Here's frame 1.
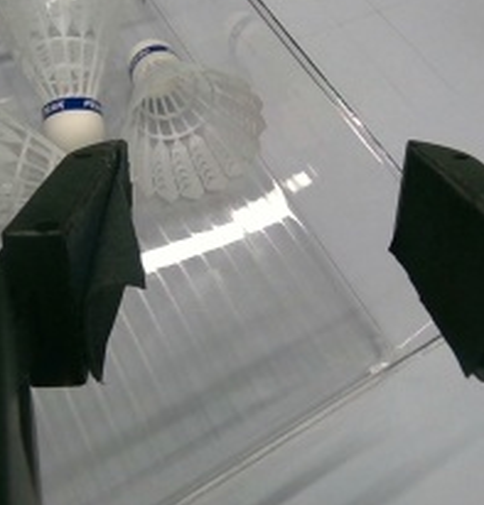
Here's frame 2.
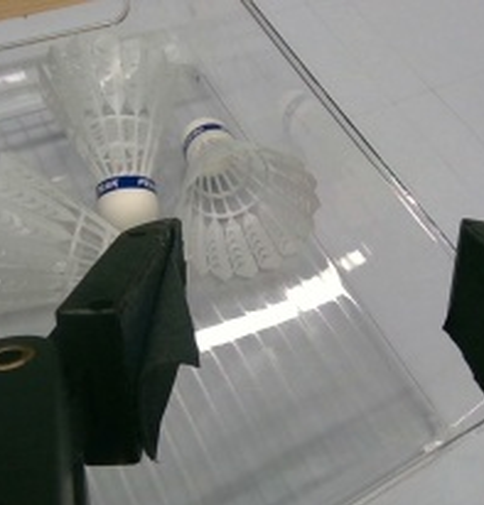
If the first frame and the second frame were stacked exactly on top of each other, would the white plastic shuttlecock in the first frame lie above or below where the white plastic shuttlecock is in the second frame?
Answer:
Above.
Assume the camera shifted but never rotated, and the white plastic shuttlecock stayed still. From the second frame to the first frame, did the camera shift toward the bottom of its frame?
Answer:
Yes.
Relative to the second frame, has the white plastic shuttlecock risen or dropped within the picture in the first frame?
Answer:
Risen.
